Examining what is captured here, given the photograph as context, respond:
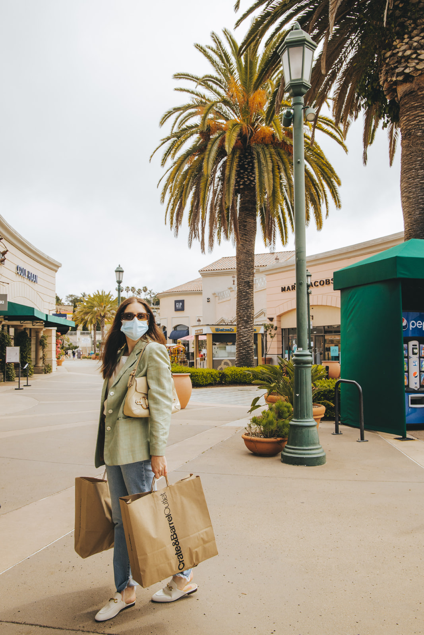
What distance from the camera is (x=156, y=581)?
2.37 metres

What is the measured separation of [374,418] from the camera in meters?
8.27

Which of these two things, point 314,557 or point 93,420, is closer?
point 314,557

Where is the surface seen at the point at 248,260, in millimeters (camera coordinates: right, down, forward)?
(1469, -2291, 19062)

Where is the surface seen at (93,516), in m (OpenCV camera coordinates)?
(-0.68, 1.14, 2.72)

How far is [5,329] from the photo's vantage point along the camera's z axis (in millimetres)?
23703

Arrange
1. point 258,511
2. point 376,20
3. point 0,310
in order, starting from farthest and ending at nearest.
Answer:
point 0,310 → point 376,20 → point 258,511

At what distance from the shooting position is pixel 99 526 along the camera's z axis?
2.73m

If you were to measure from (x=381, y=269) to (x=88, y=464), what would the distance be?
567cm

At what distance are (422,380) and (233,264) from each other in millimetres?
38301

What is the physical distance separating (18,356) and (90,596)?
17.4 m

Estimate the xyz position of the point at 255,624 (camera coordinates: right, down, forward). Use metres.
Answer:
(0.24, 1.69, 2.60)

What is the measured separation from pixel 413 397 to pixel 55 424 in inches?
272

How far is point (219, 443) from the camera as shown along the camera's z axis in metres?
7.56

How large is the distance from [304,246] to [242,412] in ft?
19.4

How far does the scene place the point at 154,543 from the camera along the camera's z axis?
2.39m

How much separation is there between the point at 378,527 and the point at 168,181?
16629mm

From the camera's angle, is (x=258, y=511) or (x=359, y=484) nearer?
(x=258, y=511)

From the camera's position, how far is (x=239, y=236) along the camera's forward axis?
18906 millimetres

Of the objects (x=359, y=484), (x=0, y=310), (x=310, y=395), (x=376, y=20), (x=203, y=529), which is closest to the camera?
(x=203, y=529)

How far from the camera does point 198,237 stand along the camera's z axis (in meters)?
20.1

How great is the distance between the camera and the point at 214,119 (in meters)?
18.0

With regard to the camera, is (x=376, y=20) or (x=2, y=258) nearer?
(x=376, y=20)
